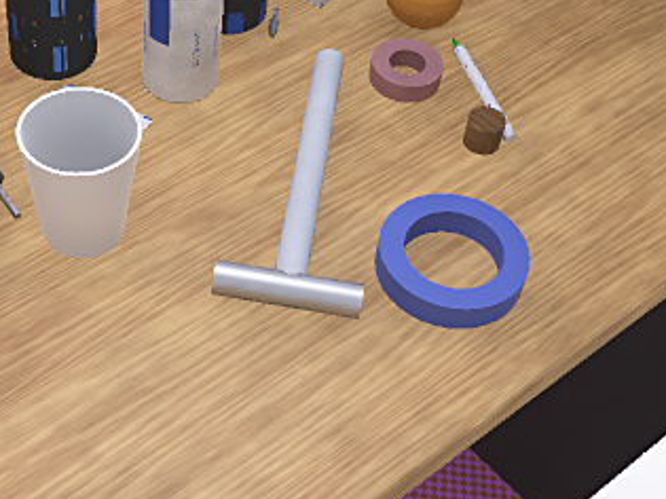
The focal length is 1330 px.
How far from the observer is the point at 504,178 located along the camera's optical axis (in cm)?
110.8

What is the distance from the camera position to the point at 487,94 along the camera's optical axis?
3.794 ft

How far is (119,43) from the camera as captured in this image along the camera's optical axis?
1.17 metres

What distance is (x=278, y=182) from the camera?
1077 millimetres

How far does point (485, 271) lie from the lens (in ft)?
3.42

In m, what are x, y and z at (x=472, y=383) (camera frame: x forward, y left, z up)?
(0.971, -0.099, -0.096)

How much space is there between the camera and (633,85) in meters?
1.20

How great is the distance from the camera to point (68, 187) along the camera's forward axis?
92.6 cm

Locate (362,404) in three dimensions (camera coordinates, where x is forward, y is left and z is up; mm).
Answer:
(948, -20, -109)

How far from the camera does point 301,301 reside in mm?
979

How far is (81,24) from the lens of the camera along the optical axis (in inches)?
42.81
